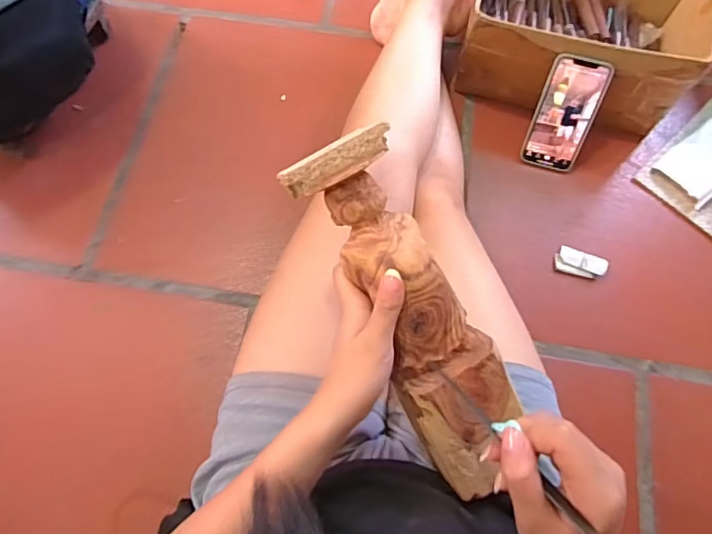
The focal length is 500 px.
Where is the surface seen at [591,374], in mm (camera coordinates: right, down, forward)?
(310, 141, 660)

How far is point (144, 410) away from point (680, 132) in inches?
35.64

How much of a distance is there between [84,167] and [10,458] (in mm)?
450

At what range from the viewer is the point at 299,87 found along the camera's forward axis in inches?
32.71

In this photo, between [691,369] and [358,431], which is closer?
[358,431]

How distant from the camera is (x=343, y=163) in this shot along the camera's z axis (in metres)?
0.362

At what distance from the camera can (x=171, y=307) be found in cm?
69.1

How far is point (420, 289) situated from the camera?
0.369 m

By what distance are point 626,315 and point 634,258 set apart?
0.080 m

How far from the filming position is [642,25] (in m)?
0.849

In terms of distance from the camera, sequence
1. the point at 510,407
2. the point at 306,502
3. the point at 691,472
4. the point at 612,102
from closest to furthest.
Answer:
the point at 306,502, the point at 510,407, the point at 691,472, the point at 612,102

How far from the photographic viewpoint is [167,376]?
66.4 centimetres

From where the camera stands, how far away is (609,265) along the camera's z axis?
2.312 feet

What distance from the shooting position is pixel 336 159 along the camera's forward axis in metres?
0.360

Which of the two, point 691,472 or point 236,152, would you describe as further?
point 236,152

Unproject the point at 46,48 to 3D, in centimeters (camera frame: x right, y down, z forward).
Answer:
(-41.0, -29.0, 66.6)

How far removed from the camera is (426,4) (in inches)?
28.05

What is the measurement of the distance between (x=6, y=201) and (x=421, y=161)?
0.619 m

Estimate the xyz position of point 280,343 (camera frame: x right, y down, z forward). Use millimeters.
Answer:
(-76, 76, 501)

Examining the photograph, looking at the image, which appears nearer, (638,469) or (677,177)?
(638,469)

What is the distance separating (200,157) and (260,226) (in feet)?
0.458

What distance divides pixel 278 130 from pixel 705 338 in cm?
68.6

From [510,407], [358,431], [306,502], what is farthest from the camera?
[358,431]
